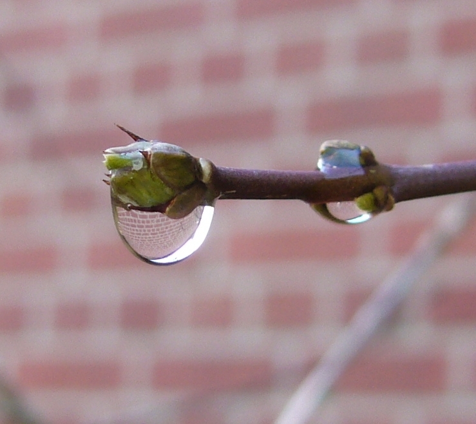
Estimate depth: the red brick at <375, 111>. 1.46m.
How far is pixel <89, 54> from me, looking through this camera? 1.69m.
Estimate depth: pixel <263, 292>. 1.52m.
